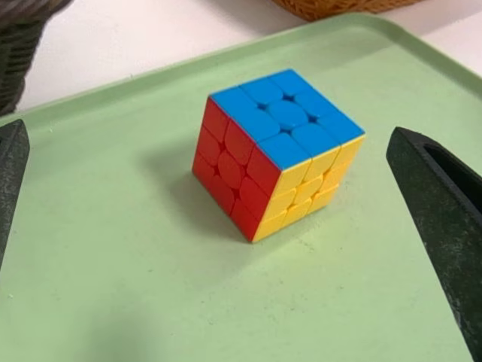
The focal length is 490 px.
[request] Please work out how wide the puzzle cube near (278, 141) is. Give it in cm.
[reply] 7.5 cm.
